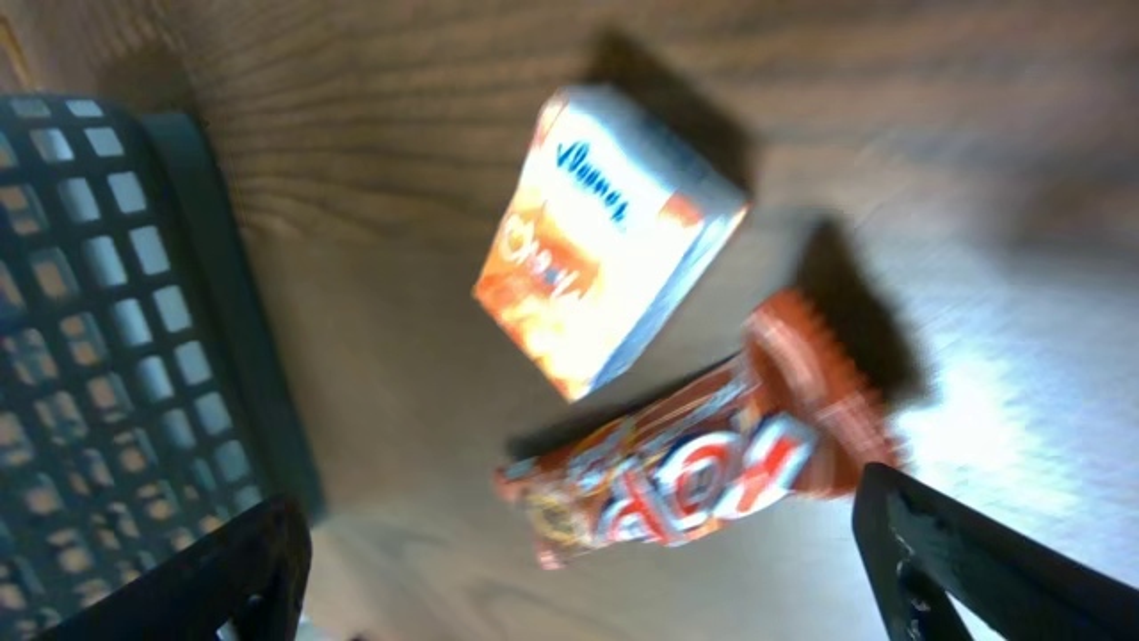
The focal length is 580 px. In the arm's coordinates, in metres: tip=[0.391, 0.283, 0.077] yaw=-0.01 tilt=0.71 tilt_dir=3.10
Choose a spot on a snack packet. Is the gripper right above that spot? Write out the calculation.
Snack packet: at (769, 430)
Where the gripper would land: (729, 391)
Gap right in the picture ≈ 0.012 m
Gap up in the picture ≈ -0.004 m
Picture right, in the arm's axes = (cos(yaw), sin(yaw)) = (cos(-0.01), sin(-0.01)) = (1.000, -0.010)
Picture up, in the arm's axes = (-sin(yaw), cos(yaw)) = (0.010, 1.000)
Move = gap right · picture right + gap up · picture up = 0.012 · (1.000, -0.010) + (-0.004) · (0.010, 1.000) = (0.012, -0.004) m
Target = tip + move = (0.391, 0.283) + (0.012, -0.004) = (0.403, 0.279) m
Length of the move = √(0.012² + (-0.004)²) = 0.013 m
Lined up (within 0.02 m)? 0.013 < 0.02, so yes
